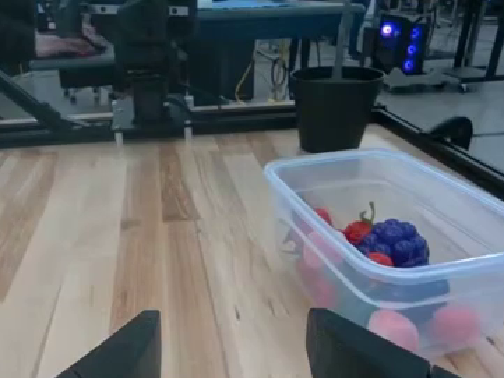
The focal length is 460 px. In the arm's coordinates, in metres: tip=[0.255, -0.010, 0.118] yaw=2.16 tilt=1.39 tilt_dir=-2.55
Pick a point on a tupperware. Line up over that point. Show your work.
Tupperware: at (499, 262)
Spot straight below the gripper: below the picture
Error right in the picture ≈ 0.147 m
Error up in the picture ≈ 0.110 m
Picture right, in the arm's axes = (cos(yaw), sin(yaw)) = (cos(2.16), sin(2.16)) = (-0.556, 0.831)
Picture up, in the arm's axes = (-sin(yaw), cos(yaw)) = (-0.831, -0.556)
Move = error right × picture right + error up × picture up = 0.147 × (-0.556, 0.831) + 0.110 × (-0.831, -0.556) = (-0.173, 0.061) m
Goal = tip + move = (0.255, -0.010) + (-0.173, 0.061) = (0.082, 0.051) m
Distance to move = √((-0.173)² + 0.061²) = 0.183 m
Lined up before moving (within 0.02 m)? 0.183 ≥ 0.02, so no
